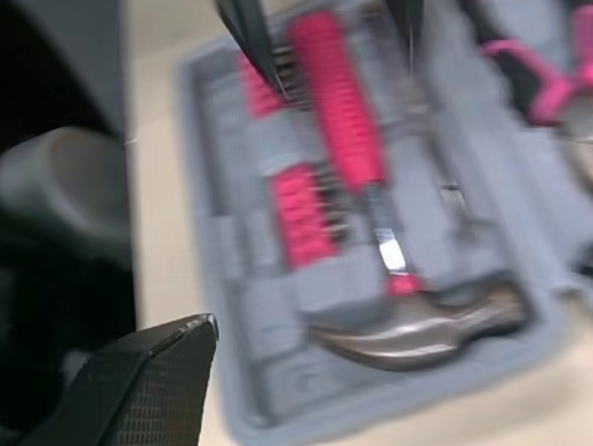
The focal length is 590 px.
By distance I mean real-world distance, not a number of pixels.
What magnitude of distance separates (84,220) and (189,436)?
1.076ft

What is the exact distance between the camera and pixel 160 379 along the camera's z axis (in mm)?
76

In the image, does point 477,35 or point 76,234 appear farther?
point 76,234

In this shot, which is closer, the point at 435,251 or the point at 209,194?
the point at 435,251

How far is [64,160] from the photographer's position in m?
0.398

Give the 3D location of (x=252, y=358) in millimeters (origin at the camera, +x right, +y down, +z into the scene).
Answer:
(-16, 50, 217)

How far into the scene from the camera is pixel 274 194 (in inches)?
9.54

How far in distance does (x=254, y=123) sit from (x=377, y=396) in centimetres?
13.5

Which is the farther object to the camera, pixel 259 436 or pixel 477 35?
pixel 477 35

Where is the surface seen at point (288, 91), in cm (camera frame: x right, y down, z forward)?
(-0.3, -5.8, 27.0)

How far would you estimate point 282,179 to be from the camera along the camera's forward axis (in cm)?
24.5

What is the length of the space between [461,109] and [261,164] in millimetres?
85

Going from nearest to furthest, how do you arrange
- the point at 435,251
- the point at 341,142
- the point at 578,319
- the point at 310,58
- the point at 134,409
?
the point at 134,409, the point at 578,319, the point at 435,251, the point at 341,142, the point at 310,58

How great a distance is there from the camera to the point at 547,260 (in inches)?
7.51

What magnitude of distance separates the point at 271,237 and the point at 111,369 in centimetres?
16.5

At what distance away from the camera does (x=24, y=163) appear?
0.381 meters

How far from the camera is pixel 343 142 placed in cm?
24.0

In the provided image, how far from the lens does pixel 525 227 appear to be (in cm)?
19.8

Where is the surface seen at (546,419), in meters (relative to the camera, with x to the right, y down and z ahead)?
(0.080, 0.063, 0.177)

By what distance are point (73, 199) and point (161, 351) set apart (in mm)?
337

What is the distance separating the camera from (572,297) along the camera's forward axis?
0.188 meters

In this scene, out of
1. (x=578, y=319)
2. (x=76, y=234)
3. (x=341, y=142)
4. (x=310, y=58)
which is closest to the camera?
(x=578, y=319)

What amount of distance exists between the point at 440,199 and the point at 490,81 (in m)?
0.058
